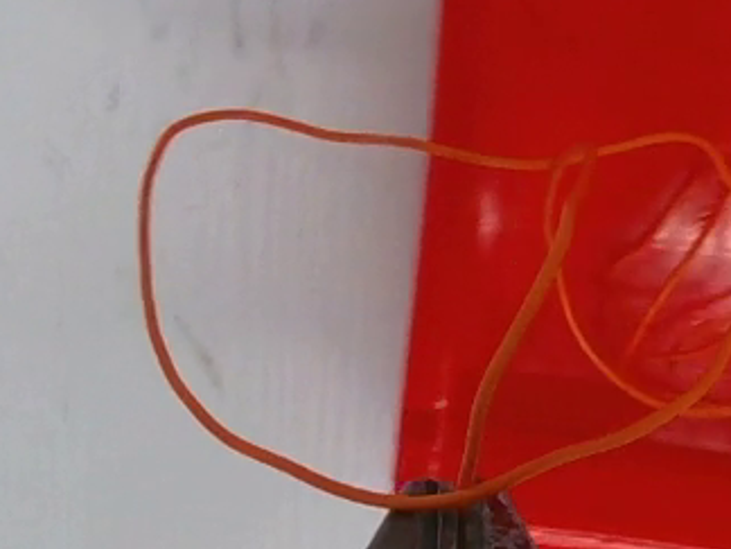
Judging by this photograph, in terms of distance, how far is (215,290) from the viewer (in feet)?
0.902

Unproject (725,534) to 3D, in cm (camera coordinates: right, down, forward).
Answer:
(8.6, 6.2, 22.1)

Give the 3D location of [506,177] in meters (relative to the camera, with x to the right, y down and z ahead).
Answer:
(0.036, -0.024, 0.245)

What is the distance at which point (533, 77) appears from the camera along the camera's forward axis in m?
0.239

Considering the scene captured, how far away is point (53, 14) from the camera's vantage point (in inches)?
10.59

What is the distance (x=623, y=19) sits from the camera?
0.760ft

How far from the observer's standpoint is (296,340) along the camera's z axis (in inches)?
10.71

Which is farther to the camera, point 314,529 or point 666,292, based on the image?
point 314,529

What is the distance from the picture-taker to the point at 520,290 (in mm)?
250

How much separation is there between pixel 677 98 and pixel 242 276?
0.122 meters

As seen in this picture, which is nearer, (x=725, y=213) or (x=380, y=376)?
(x=725, y=213)

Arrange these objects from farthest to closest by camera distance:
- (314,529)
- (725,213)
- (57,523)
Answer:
(57,523) > (314,529) > (725,213)

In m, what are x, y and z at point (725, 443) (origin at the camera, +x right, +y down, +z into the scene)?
(0.094, 0.044, 0.245)

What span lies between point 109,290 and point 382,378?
0.080 metres

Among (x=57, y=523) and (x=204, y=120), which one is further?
(x=57, y=523)

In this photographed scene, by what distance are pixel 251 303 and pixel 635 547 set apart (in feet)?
0.397

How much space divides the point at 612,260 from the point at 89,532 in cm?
17.8

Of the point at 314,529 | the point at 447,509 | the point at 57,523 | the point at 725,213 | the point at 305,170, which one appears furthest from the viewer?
the point at 57,523

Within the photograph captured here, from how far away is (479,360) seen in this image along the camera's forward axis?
25.1 centimetres

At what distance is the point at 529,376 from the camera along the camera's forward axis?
0.254 metres

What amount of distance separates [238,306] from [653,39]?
128 millimetres

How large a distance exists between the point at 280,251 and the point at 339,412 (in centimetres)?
4.7

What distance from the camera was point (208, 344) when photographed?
0.916ft
